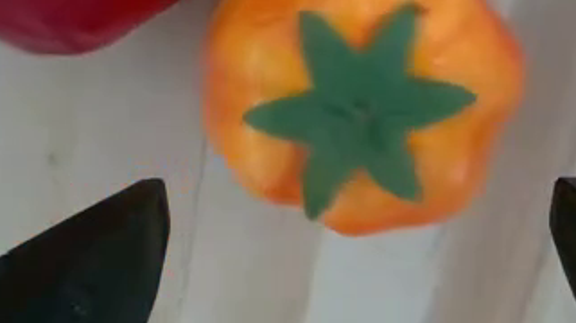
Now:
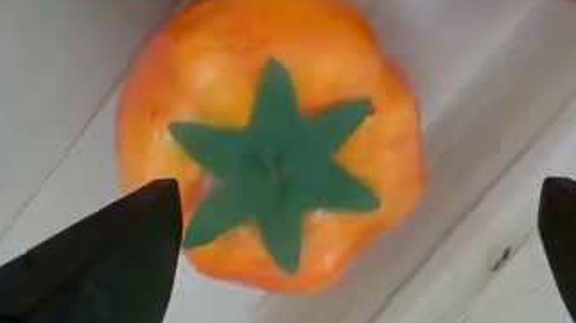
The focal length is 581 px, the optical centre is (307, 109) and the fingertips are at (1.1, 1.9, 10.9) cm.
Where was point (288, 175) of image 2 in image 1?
[375, 111]
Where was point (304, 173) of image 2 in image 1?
[386, 102]
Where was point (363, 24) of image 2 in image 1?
out of view
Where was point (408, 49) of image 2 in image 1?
out of view
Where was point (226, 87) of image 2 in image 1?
[272, 59]
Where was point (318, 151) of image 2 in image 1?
[388, 75]
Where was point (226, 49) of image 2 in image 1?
[260, 25]
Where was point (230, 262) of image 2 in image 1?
[364, 214]
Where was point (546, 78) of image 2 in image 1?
out of view
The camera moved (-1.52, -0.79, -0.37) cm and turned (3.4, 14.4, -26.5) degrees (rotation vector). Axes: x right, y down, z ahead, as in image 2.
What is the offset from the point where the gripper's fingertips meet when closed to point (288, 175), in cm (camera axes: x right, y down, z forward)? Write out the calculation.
Same point in image 1: (375, 111)
Lens distortion: small
With the camera's turn undone = (375, 111) rotated by (-3.4, -14.4, 26.5) degrees = (217, 141)
Parallax in x = 217 - 288 = -71 px
Pixels from centre = 217 - 307 = -90 px
Depth = (focal length * move right - pixels from centre * move ahead) / parallax = (581 * (-1.52) - (-90) * (-0.37)) / (-71) = (-883.12 - 33.3) / (-71) = -916.42 / (-71) = 12.9 cm
Right of the camera = (x - centre x) * depth / focal length = (288 - 307) * 12.9 / 581 = -0.4 cm
Down from the camera = (y - centre y) * depth / focal length = (175 - 109) * 12.9 / 581 = 1.5 cm
From the fingertips = (right, down, depth) - fingertips = (-0.4, 1.5, 12.9) - (1.1, 1.9, 10.9) = (-1.5, -0.4, 2.0) cm
If I closed now, would that point be between the fingertips? no
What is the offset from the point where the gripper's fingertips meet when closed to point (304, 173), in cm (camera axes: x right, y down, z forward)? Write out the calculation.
Same point in image 1: (386, 102)
Lens distortion: small
With the camera's turn undone = (386, 102) rotated by (-3.4, -14.4, 26.5) degrees = (231, 138)
Parallax in x = 231 - 304 = -73 px
Pixels from centre = 231 - 307 = -76 px
Depth = (focal length * move right - pixels from centre * move ahead) / parallax = (581 * (-1.52) - (-76) * (-0.37)) / (-73) = (-883.12 - 28.12) / (-73) = -911.24 / (-73) = 12.5 cm
Right of the camera = (x - centre x) * depth / focal length = (304 - 307) * 12.5 / 581 = -0.1 cm
Down from the camera = (y - centre y) * depth / focal length = (173 - 109) * 12.5 / 581 = 1.4 cm
From the fingertips = (right, down, depth) - fingertips = (-0.1, 1.4, 12.5) - (1.1, 1.9, 10.9) = (-1.2, -0.5, 1.6) cm
If I closed now, would that point be between the fingertips? no
